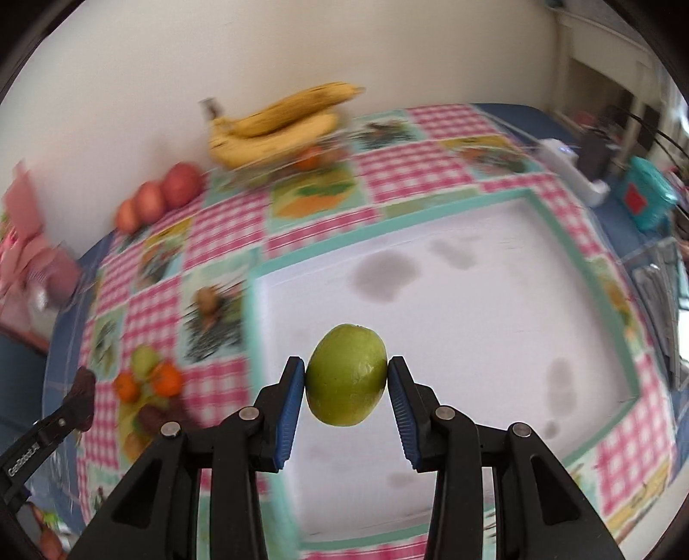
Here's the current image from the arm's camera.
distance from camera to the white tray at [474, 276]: 0.203 m
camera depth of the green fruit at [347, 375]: 0.103 m
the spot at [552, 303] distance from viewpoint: 0.175 m
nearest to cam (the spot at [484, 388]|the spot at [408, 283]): the spot at [484, 388]
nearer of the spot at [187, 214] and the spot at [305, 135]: the spot at [305, 135]
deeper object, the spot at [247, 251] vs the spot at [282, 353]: the spot at [247, 251]
